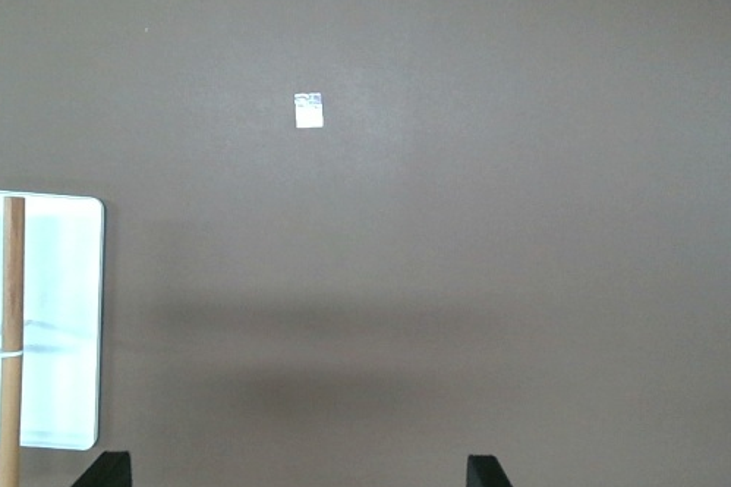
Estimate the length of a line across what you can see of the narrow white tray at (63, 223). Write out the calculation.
Real size ≈ 24.0 cm
Edges: (40, 446), (44, 193)
Size in pixels = √((44 - 40)² + (446 - 193)²) = 253 px
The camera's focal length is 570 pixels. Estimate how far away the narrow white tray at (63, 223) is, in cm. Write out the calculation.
Distance = focal length × real size / size in pixels = 570 × 24.0 / 253 = 54.1 cm
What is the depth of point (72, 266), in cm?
52.6
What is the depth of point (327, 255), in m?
0.536
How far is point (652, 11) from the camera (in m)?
0.521
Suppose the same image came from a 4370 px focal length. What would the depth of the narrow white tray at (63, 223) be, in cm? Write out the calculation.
Distance = focal length × real size / size in pixels = 4370 × 24.0 / 253 = 414.5 cm
